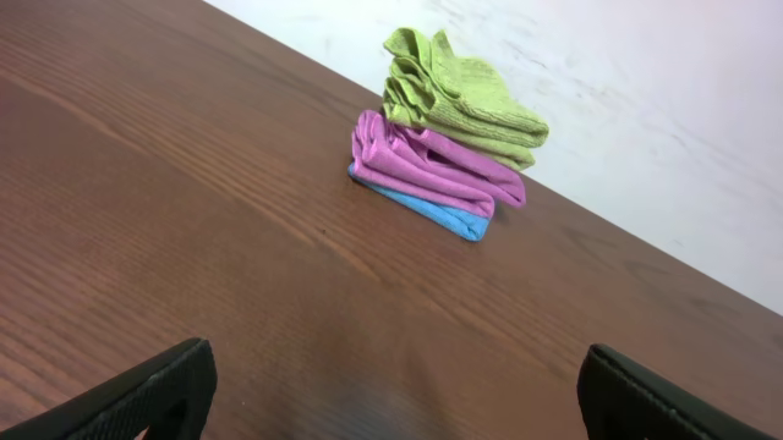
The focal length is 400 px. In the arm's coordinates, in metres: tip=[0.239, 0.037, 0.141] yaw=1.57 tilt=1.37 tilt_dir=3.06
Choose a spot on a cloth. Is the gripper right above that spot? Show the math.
Cloth: pixel (469, 225)
Spot straight below the gripper: below the image
Gap right in the image ~ 0.139 m
Gap up in the image ~ 0.267 m
Image right, in the arm's axes = (cos(yaw), sin(yaw)) = (cos(1.57), sin(1.57)) = (0.001, 1.000)
Image up, in the arm's axes = (-sin(yaw), cos(yaw)) = (-1.000, 0.001)
Move = gap right * image right + gap up * image up = 0.139 * (0.001, 1.000) + 0.267 * (-1.000, 0.001) = (-0.267, 0.139) m
New position = tip + move = (0.239, 0.037) + (-0.267, 0.139) = (-0.028, 0.176) m
Distance to move = sqrt((-0.267)**2 + 0.139**2) = 0.301 m
Lined up (within 0.02 m)? 0.301 >= 0.02, so no
